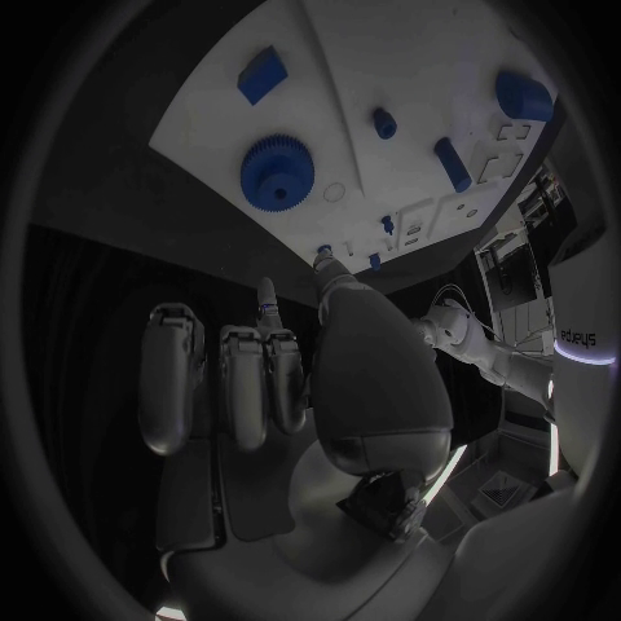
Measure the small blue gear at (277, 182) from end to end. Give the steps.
Actual size ≈ 5.1 cm
Edge pixels: (277, 135), (277, 211)
Size in the image = 211 - 135 = 76 px
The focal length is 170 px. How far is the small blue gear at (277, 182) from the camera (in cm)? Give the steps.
Depth = focal length * actual size / size in the image = 170 * 5.1 / 76 = 11.4 cm
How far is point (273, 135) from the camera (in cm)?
9.7
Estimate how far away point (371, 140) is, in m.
0.10
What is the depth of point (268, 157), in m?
0.10
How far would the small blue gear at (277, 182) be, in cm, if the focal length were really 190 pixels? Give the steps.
Depth = focal length * actual size / size in the image = 190 * 5.1 / 76 = 12.7 cm
